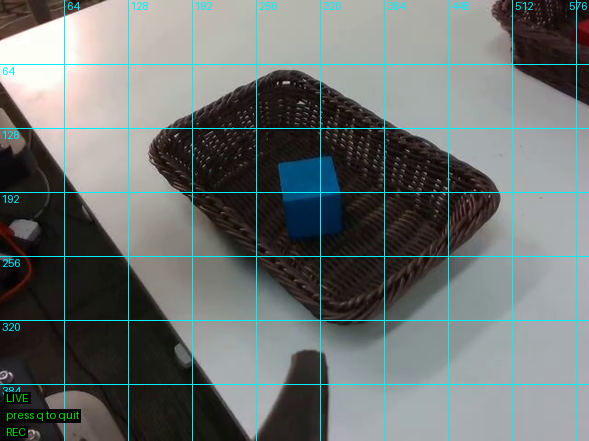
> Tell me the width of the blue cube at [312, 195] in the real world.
0.051 m
